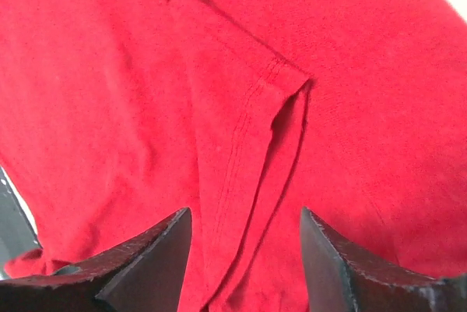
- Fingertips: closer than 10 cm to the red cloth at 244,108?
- yes
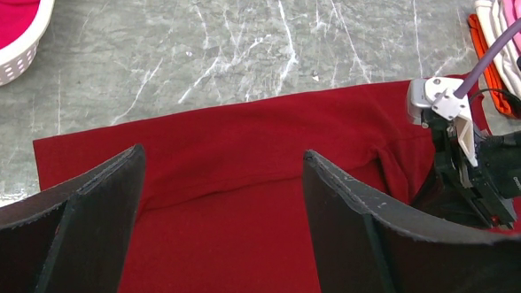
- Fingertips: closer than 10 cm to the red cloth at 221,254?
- no
